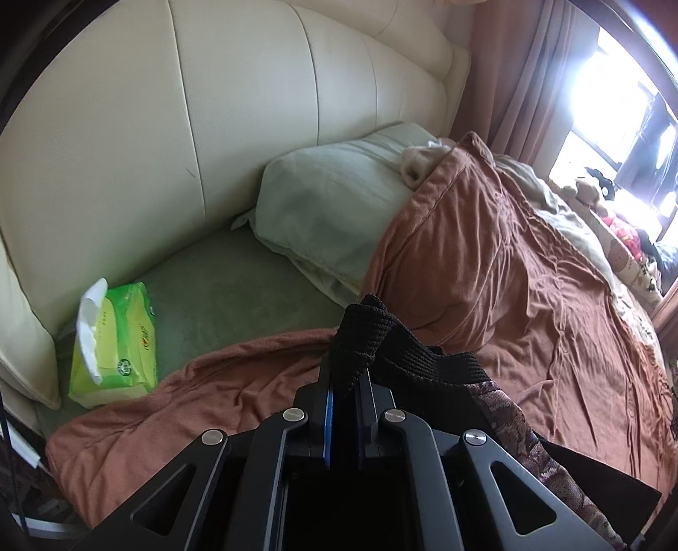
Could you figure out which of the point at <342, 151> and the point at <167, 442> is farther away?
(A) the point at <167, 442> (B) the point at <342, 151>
B
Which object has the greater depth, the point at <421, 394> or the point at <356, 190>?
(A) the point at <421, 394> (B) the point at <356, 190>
B
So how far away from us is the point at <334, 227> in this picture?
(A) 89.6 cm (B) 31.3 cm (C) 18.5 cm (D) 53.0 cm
B
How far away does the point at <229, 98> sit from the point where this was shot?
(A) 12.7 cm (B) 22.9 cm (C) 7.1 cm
B
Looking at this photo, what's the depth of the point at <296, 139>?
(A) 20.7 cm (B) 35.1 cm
B
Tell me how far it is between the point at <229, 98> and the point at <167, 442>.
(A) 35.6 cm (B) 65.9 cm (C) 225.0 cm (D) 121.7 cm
A
